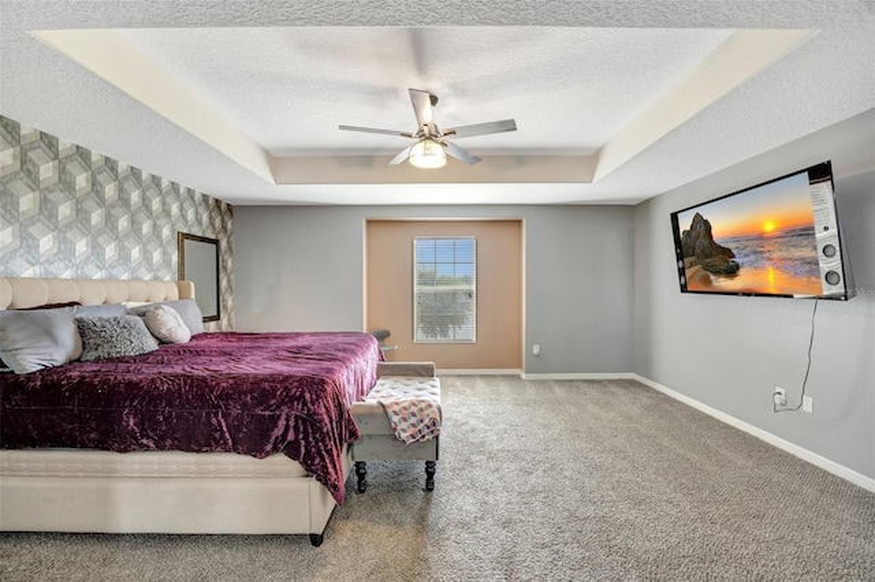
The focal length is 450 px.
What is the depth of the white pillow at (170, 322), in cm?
335.0
